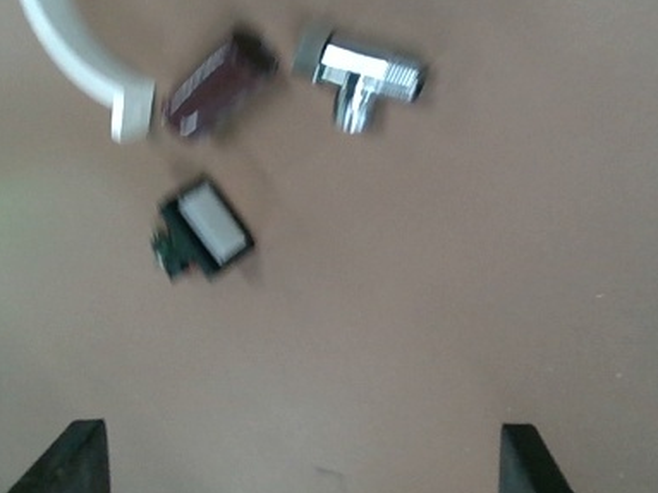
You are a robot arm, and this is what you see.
How far ahead of the fingertips is the metal fitting at (361, 74), measured along the gripper's pointing direction? Roughly is fine.
=> 14 centimeters.
Looking at this wrist-camera photo, should the end effector go up or down to be pointed right at the metal fitting at (361, 74)?
=> Up.
How far do you have to raise or lower the gripper, in its own frame, to point straight at the black switch at (203, 232)? Roughly is fine.
=> 3 centimeters up.
What's the z-distance of the black switch at (203, 232) from the camera? Roughly is fine.
=> 36 centimeters.
Sideways distance, fingertips to the black switch at (203, 232)? Roughly is fine.
=> 7 centimeters left.
